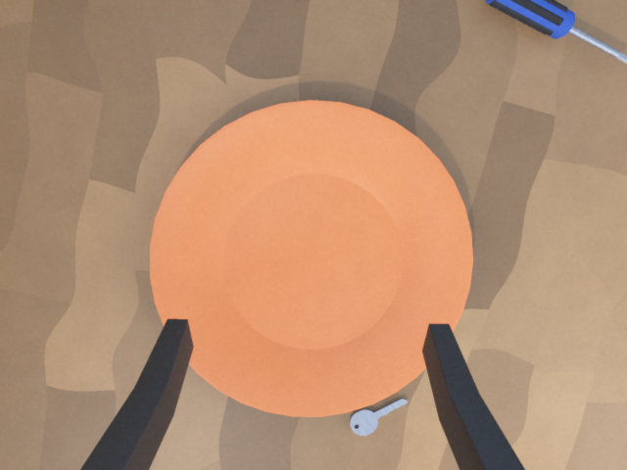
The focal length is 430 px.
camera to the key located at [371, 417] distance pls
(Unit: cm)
36.7
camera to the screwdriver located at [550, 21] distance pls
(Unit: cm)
31.1
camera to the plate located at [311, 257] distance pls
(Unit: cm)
34.0
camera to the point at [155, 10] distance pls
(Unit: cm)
30.7
